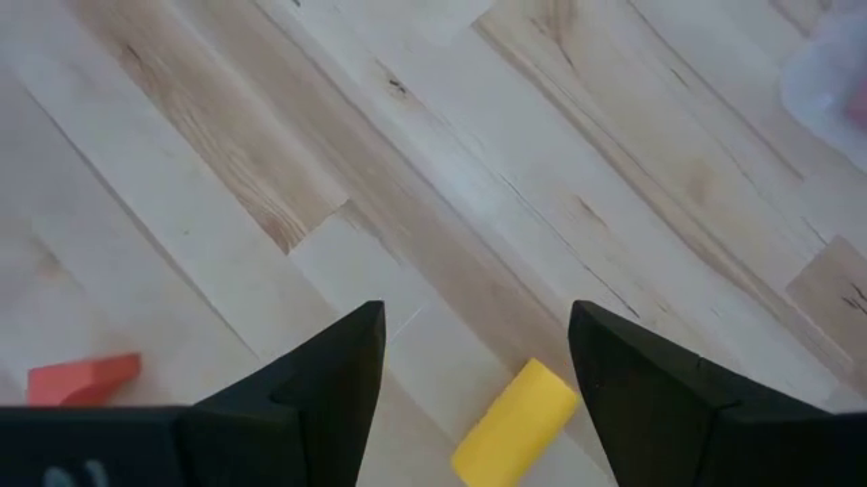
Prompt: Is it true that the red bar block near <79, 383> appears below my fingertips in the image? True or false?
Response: true

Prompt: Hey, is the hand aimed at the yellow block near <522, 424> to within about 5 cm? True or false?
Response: false

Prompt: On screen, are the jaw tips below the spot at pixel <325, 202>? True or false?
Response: true

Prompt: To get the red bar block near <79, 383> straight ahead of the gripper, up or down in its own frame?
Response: down

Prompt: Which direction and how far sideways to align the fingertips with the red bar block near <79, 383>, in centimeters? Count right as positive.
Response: -16.7

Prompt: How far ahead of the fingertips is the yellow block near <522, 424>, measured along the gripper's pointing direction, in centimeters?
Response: 5.7

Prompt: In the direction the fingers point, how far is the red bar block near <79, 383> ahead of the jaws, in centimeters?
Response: 6.0

